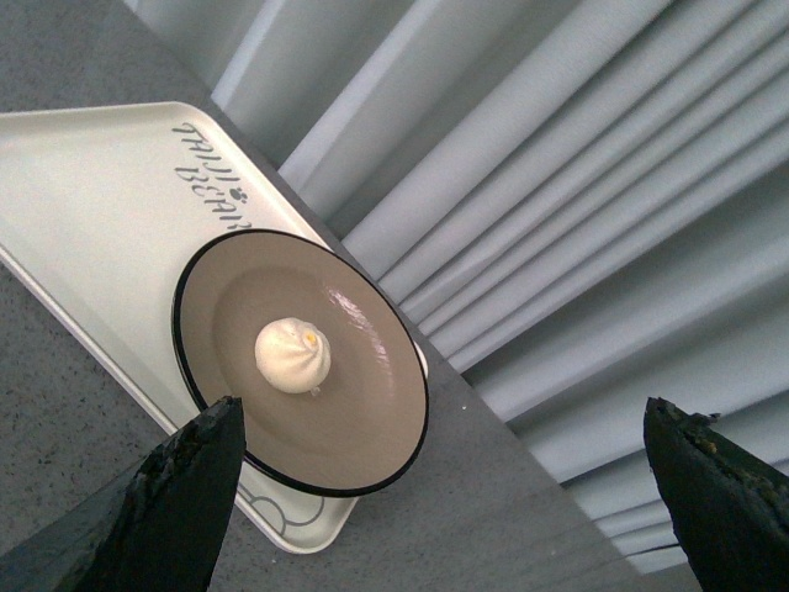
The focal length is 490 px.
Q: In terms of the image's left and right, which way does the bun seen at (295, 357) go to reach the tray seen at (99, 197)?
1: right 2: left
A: 2
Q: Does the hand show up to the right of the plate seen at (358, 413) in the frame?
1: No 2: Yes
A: 2
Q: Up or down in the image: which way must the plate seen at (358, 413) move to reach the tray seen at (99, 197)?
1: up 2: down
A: 1
